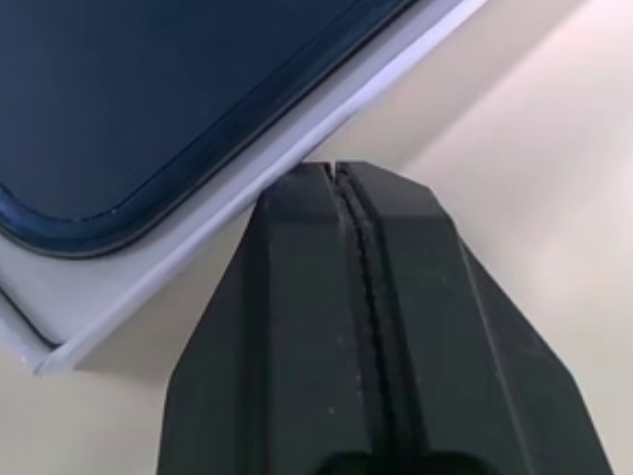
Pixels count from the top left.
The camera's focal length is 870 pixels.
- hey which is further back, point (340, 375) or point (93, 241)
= point (93, 241)
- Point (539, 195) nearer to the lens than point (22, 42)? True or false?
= false
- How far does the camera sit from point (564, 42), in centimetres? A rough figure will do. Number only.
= 12
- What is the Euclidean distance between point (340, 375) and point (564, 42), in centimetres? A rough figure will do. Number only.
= 8
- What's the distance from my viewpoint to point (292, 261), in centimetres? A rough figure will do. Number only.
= 7
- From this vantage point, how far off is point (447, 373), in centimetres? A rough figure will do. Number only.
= 6
